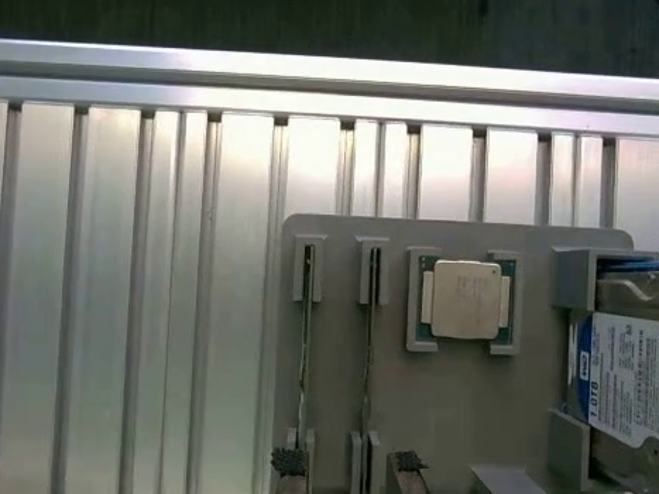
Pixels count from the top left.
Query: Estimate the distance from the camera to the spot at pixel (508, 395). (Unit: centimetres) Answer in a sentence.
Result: From the lens, the spot at pixel (508, 395) is about 32.2 cm away.
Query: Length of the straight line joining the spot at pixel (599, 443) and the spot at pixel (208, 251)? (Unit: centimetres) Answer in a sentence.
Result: The estimated distance from the spot at pixel (208, 251) to the spot at pixel (599, 443) is 23.6 cm.
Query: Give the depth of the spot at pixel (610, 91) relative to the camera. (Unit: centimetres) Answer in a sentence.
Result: In this image, the depth of the spot at pixel (610, 91) is roughly 34.3 cm.
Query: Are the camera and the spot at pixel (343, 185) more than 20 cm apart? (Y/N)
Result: Y
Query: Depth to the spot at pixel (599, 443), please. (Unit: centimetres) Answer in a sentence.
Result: The camera is separated from the spot at pixel (599, 443) by 28.1 cm.
